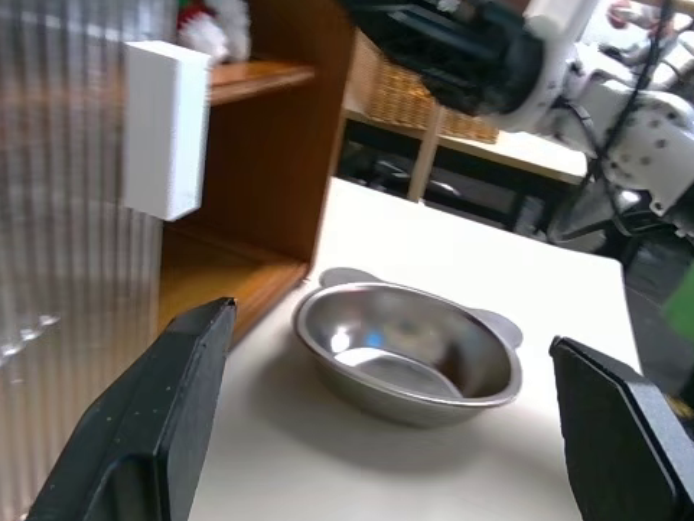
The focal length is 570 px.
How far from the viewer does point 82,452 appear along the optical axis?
66mm

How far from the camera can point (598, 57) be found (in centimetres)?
32.9

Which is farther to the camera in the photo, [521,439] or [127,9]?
[521,439]

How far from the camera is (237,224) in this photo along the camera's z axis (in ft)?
1.510

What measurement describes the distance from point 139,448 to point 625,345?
492 millimetres

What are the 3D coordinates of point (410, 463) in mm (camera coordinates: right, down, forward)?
(36, 115, 314)

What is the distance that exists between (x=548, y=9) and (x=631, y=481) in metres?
0.284

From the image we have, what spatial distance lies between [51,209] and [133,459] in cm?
13.0

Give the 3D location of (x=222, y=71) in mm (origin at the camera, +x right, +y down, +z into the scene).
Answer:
(-63, -96, 296)

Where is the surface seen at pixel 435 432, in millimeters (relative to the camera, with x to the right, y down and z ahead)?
(53, 104, 340)

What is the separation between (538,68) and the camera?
30.6cm

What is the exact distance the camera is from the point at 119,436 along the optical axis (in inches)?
2.66

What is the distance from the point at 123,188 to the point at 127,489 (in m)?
0.153

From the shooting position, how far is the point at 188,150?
19.6 centimetres

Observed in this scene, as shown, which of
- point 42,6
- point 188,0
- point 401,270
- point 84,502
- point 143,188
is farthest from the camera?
point 401,270

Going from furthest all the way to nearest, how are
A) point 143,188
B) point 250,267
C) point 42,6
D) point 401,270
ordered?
1. point 401,270
2. point 250,267
3. point 143,188
4. point 42,6

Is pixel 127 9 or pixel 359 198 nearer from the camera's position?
pixel 127 9

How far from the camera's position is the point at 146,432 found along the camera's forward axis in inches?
2.69

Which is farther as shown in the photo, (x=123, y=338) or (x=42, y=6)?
(x=123, y=338)

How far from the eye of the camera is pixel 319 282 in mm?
476

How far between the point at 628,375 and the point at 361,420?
0.264 m

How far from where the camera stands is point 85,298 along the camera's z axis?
0.201 meters

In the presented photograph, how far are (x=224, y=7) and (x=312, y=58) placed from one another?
0.086m
